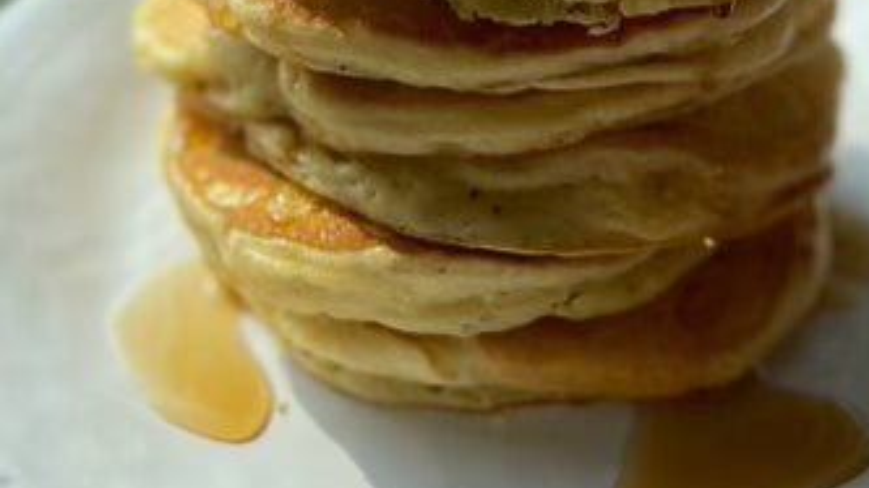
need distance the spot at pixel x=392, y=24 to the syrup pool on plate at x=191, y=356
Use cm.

7.6 cm.

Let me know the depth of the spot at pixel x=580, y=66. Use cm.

42.6 cm.

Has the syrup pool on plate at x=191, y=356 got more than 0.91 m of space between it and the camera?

No.

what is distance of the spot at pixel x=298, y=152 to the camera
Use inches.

17.8 in.

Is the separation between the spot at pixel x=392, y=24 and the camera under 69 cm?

Yes.

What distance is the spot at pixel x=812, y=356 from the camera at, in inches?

18.5 in.

